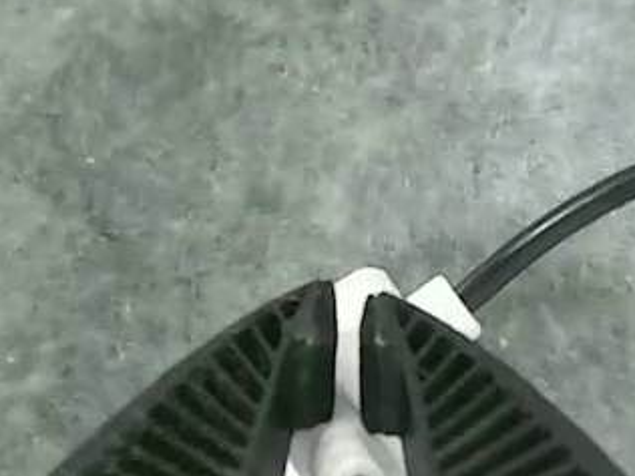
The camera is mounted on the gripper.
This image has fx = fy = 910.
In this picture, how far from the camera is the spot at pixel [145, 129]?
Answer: Around 6.1 in.
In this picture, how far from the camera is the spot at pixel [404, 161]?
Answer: Around 5.9 in.
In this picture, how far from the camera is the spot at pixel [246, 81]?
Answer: Around 6.0 in.
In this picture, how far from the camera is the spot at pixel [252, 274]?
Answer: Around 6.1 in.
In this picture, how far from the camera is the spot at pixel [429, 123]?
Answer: Around 5.9 in.
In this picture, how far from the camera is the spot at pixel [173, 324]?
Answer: Around 6.2 in.
